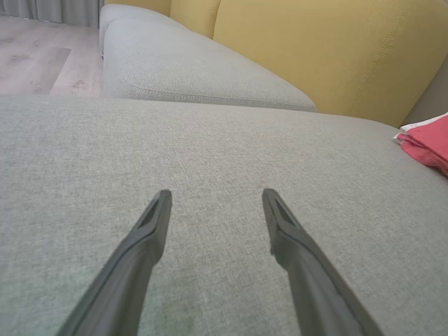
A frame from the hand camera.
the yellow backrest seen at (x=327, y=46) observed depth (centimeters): 70
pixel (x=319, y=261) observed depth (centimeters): 7
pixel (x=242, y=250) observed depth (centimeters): 12
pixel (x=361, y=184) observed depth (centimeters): 21
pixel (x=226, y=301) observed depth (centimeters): 10
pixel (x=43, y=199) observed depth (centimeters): 12
